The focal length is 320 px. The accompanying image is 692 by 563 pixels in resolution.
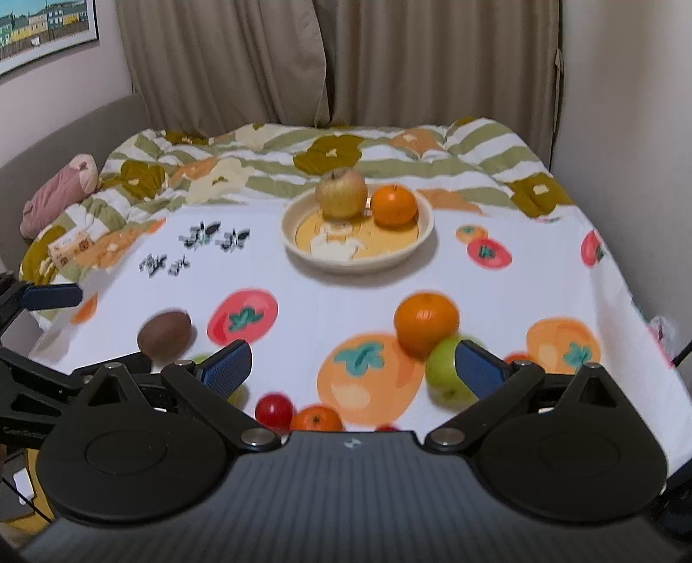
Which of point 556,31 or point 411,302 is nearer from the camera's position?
point 411,302

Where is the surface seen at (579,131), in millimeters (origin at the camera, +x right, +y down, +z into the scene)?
(904, -532, 948)

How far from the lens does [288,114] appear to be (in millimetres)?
1340

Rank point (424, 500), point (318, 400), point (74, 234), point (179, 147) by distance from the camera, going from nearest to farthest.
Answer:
1. point (424, 500)
2. point (318, 400)
3. point (74, 234)
4. point (179, 147)

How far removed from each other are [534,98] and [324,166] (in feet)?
3.346

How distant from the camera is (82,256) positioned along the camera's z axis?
0.734 metres

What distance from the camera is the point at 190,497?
0.036 meters

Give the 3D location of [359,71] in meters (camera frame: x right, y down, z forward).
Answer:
(0.041, -0.855, 1.231)

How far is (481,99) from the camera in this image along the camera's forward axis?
122.2cm

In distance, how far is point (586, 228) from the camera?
37.2 cm

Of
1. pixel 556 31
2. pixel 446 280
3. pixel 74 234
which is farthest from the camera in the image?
pixel 556 31

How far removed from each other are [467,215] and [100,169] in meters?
1.506

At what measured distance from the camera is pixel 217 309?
1.125ft

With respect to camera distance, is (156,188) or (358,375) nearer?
(358,375)

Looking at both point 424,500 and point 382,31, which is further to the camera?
point 382,31

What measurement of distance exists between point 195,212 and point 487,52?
1313 millimetres

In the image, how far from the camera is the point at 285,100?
1288mm

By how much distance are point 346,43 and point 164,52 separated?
98.6 centimetres

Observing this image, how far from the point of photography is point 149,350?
268 mm

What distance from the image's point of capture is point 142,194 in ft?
3.314

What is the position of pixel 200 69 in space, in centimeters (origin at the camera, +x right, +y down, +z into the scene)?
(-76.3, -100.6, 129.1)

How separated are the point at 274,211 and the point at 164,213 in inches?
26.11

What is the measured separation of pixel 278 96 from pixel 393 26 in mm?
602
